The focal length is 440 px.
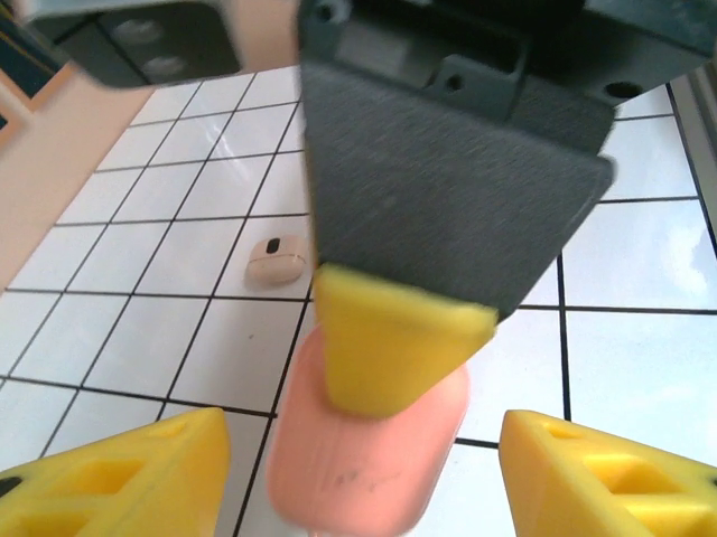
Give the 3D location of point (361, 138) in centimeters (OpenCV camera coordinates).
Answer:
(0.1, -2.0, 6.7)

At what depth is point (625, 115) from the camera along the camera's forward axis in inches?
15.72

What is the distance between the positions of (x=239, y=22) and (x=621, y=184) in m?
0.59

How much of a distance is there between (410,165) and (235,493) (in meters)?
0.30

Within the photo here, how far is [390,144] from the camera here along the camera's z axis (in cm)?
6.8

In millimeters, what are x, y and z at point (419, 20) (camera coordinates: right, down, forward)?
(11, -44, 78)

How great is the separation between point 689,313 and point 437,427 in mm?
267

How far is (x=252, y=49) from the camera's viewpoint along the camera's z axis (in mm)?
703

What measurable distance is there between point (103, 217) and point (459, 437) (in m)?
0.50

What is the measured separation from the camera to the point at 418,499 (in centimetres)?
11.0

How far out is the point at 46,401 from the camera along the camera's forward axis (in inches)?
15.74

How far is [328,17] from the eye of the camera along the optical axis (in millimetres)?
72

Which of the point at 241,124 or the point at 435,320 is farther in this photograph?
the point at 241,124

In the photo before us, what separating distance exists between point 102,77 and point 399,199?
0.310ft

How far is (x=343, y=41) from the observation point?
7.1cm

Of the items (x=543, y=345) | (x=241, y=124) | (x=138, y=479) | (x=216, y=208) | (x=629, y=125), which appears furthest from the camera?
(x=241, y=124)

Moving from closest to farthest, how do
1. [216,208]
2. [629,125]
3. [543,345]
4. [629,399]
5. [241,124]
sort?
[629,399] → [543,345] → [629,125] → [216,208] → [241,124]

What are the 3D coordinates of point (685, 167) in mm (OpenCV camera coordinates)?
(262, -83, 349)

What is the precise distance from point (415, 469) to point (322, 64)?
0.09 m

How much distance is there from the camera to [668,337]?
0.28 metres

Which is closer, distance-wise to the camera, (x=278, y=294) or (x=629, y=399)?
(x=629, y=399)

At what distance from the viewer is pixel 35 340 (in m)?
0.45

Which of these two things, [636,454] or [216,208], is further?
[216,208]
